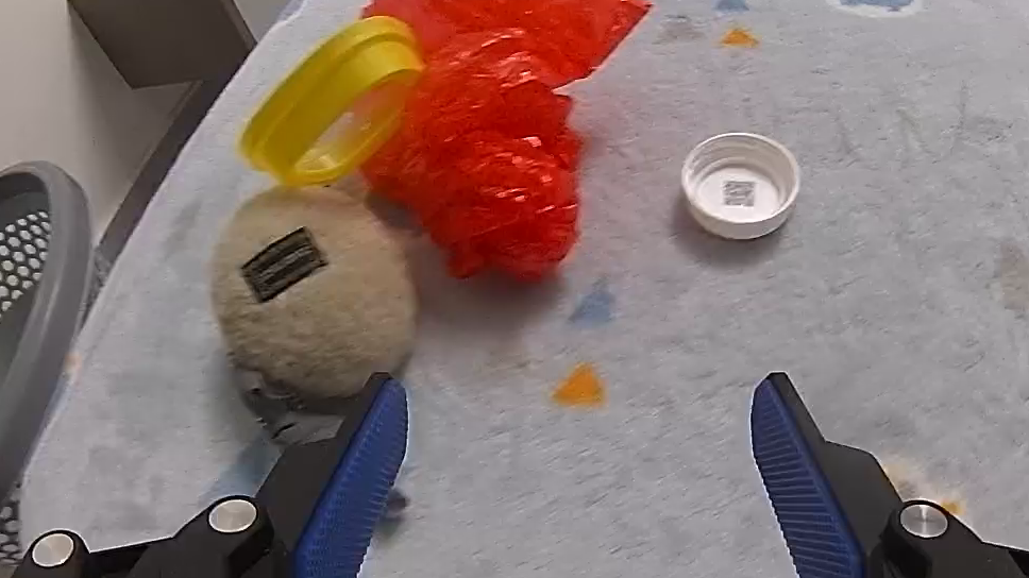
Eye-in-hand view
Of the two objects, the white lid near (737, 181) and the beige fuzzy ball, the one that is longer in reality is the beige fuzzy ball.
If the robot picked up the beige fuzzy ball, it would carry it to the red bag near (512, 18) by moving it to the right in the frame.
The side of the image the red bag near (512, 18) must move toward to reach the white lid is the right.
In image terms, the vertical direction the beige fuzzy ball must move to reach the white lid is up.
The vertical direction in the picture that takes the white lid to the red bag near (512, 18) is up.
